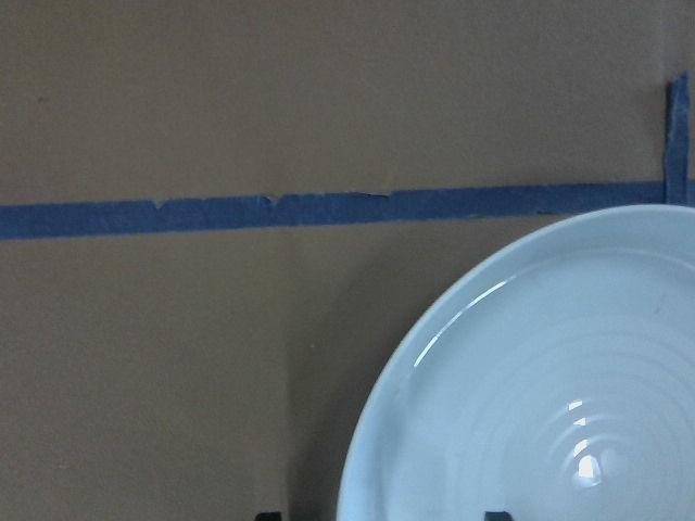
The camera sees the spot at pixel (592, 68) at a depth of 16.3 cm.
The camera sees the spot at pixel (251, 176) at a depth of 14.9 cm.
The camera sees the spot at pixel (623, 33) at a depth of 16.3 cm.
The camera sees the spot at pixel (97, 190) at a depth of 14.3 cm.
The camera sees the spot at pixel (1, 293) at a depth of 14.1 cm.
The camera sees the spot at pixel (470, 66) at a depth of 15.6 cm.
